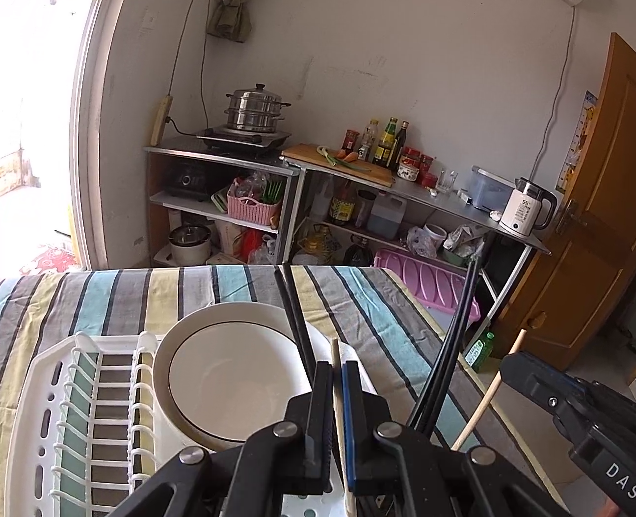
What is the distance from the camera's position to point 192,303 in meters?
0.38

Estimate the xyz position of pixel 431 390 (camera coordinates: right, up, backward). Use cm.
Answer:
(7.5, -8.7, -17.7)

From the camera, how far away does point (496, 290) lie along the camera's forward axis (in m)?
1.29

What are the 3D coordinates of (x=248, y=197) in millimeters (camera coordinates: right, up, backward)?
(-287, 254, -1211)

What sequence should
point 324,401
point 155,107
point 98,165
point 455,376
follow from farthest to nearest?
point 155,107, point 98,165, point 455,376, point 324,401

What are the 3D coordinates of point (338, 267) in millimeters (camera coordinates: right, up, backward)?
(36, -17, -539)

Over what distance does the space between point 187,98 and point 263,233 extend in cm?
83.0

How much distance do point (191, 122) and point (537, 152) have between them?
1.86m

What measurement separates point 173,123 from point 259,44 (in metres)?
0.62

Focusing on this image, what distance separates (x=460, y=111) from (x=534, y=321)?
46.74 inches

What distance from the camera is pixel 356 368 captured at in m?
0.11

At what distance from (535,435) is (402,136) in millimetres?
1669

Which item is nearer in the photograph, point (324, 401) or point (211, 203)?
point (324, 401)

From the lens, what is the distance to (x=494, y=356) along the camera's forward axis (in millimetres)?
1451

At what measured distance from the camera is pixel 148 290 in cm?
37.4

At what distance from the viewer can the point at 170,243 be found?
1.43m

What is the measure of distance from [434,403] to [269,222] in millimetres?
1139

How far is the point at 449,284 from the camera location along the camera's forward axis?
138.5 cm

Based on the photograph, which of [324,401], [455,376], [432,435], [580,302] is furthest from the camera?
[580,302]

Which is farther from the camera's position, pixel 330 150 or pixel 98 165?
pixel 330 150

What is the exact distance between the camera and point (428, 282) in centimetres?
136.0

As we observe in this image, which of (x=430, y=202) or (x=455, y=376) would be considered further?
(x=430, y=202)

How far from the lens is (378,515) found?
0.15m
